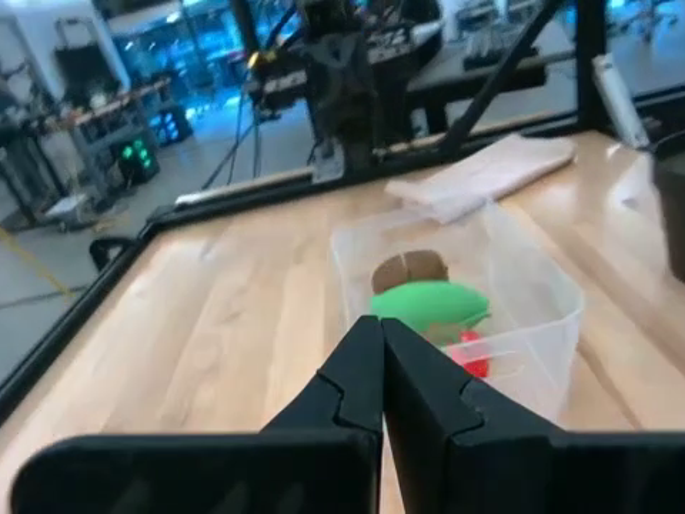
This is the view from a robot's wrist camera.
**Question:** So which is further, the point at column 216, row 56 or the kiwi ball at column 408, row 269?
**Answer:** point at column 216, row 56

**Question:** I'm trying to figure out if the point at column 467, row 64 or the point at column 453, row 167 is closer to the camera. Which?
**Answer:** point at column 453, row 167

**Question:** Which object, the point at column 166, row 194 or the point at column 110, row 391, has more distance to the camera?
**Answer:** point at column 166, row 194

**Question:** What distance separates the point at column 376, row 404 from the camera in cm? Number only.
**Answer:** 6.6

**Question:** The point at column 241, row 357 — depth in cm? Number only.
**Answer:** 41.9

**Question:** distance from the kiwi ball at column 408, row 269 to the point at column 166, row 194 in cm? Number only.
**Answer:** 422.7

